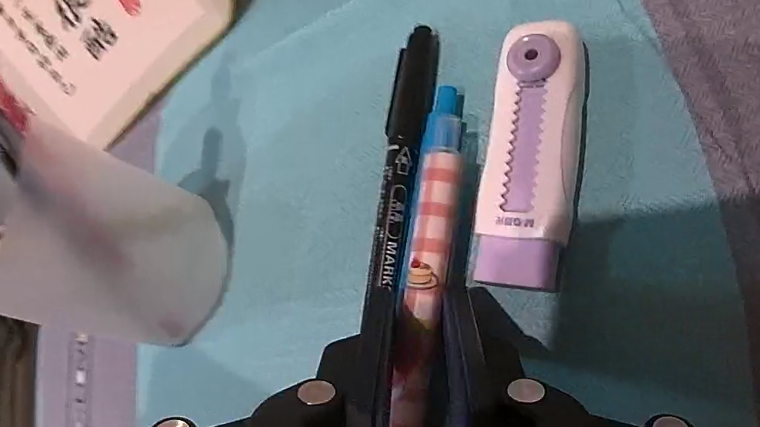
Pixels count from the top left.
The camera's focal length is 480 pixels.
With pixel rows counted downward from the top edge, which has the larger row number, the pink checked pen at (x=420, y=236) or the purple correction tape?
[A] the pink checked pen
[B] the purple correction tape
[A] the pink checked pen
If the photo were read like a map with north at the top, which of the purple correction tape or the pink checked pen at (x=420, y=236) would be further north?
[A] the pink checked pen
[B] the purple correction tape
[B] the purple correction tape
